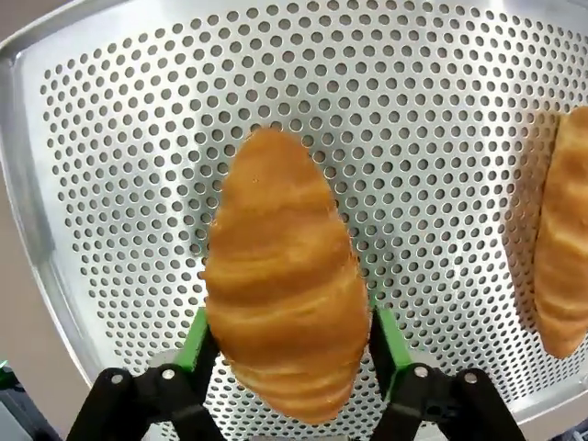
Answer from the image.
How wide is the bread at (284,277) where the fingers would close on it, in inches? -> 2.4 in
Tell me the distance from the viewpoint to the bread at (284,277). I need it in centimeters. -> 10.9 cm
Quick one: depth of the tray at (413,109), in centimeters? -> 12.8 cm
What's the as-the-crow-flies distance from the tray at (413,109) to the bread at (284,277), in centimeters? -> 8.7 cm
